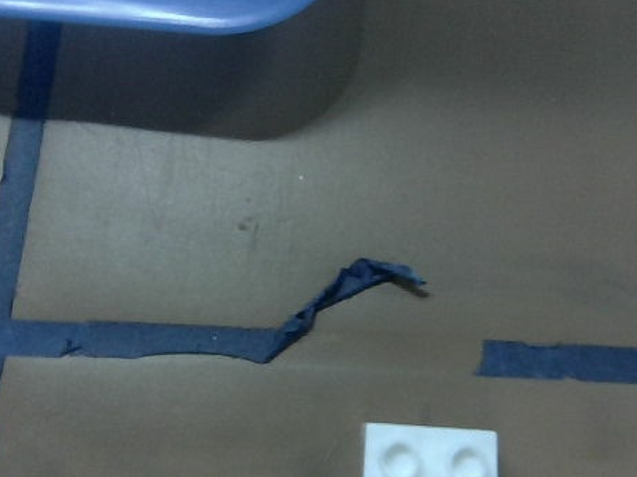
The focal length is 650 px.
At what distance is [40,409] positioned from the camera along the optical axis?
17.5cm

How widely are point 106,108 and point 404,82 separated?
0.091 metres

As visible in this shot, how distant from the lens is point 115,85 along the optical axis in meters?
0.202

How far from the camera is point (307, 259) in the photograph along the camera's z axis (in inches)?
7.35

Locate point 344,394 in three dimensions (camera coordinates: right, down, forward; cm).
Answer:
(0.7, 4.3, 17.5)

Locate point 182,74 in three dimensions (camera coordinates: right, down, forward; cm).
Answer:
(-4.2, -5.0, 20.3)

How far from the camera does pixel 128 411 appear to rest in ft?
0.574

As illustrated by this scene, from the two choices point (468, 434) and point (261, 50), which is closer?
point (468, 434)

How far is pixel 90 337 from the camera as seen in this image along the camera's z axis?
0.181 meters

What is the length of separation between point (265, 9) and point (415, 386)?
0.354ft

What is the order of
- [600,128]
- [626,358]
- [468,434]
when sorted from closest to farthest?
[468,434], [626,358], [600,128]

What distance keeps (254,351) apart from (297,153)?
0.061 metres

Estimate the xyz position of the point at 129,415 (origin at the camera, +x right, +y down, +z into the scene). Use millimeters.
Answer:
(-51, 48, 175)

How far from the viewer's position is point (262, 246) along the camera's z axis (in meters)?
0.188

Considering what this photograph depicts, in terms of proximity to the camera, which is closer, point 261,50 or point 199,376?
point 199,376

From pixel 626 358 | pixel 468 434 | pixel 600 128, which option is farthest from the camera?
pixel 600 128

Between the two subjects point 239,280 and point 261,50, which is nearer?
point 239,280

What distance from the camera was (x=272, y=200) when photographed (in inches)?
7.55

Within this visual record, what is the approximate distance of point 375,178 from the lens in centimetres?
19.4

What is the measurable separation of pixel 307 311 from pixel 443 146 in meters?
0.066

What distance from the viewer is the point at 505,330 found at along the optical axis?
180mm

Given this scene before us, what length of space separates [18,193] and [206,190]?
0.054 m

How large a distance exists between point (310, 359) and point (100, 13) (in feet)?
0.346
